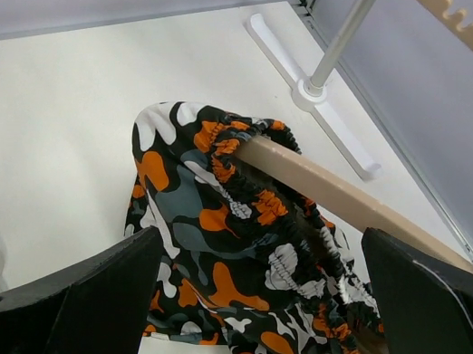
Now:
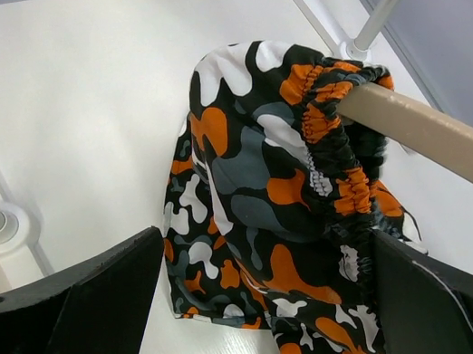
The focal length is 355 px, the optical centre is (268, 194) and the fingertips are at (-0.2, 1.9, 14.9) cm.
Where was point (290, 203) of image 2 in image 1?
[219, 230]
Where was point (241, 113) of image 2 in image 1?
[174, 155]
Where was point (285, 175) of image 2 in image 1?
[214, 207]
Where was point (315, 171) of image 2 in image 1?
[234, 202]
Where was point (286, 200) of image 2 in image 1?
[215, 227]
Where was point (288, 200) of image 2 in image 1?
[217, 227]
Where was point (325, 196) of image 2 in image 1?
[247, 217]
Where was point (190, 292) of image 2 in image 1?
[149, 311]
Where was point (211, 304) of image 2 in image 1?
[169, 322]
